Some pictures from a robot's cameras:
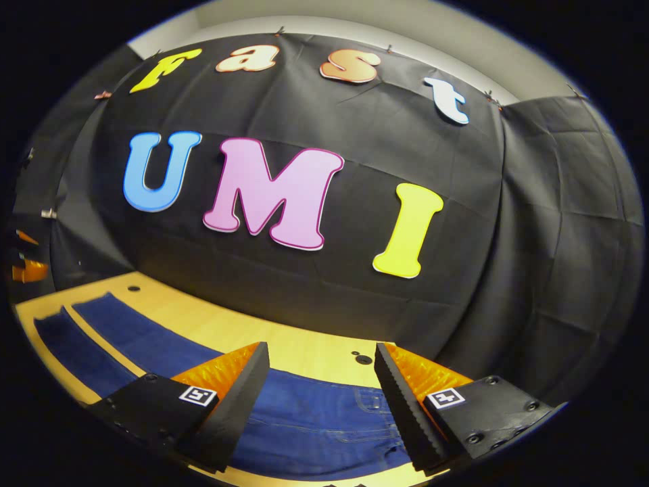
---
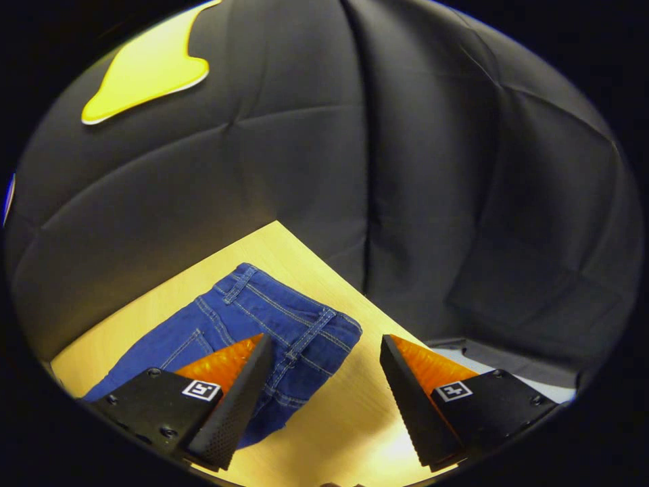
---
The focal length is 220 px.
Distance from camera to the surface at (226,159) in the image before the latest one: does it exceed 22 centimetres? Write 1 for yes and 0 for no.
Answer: 1
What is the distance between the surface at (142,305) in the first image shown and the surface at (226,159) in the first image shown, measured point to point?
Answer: My estimate is 54.9 centimetres.
